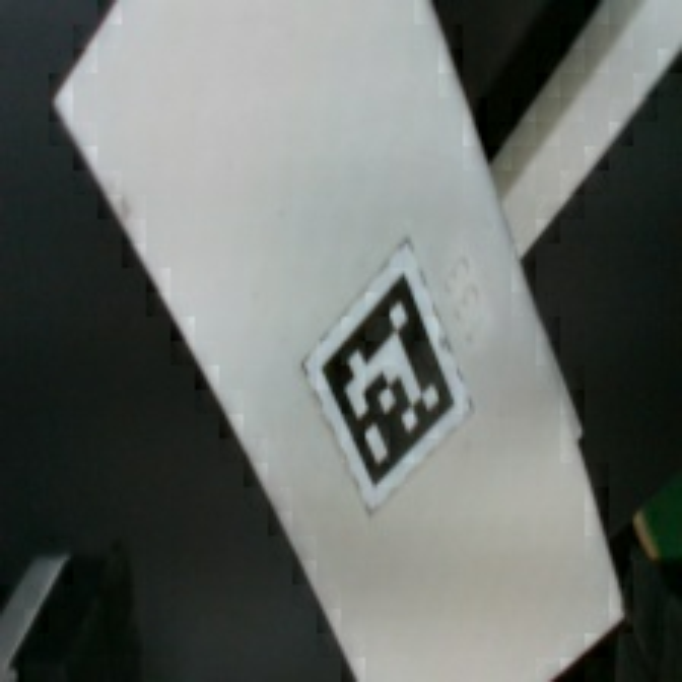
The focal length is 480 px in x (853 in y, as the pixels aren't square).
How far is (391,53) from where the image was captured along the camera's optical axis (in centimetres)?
8.1

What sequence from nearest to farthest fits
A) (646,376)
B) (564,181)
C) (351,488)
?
(351,488), (564,181), (646,376)

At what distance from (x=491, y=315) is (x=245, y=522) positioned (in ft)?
0.823

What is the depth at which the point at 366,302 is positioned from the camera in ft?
0.302

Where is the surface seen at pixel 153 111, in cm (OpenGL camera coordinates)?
(-3.3, 2.2, -8.4)

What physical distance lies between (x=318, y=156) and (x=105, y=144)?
0.123 ft

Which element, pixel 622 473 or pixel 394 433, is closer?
pixel 394 433

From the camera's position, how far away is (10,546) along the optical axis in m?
0.321

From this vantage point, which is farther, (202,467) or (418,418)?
(202,467)

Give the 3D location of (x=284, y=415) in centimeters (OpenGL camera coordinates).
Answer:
(-1.3, -0.9, -9.8)

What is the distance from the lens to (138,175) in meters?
0.086

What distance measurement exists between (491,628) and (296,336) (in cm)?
6.0

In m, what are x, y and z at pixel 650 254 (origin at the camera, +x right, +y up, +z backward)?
(0.168, 0.025, -0.266)

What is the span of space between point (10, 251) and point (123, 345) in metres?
0.065

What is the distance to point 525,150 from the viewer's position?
9.12 inches

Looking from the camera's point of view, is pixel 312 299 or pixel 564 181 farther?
pixel 564 181

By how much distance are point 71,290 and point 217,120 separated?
0.229 m

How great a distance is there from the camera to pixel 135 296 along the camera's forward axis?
0.272 meters

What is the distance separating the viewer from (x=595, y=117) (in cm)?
21.7

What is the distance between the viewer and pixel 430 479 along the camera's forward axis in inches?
4.01

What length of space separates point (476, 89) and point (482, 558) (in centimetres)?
17.4

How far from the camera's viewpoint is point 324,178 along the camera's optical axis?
86mm

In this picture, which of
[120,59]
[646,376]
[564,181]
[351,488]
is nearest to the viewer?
[120,59]
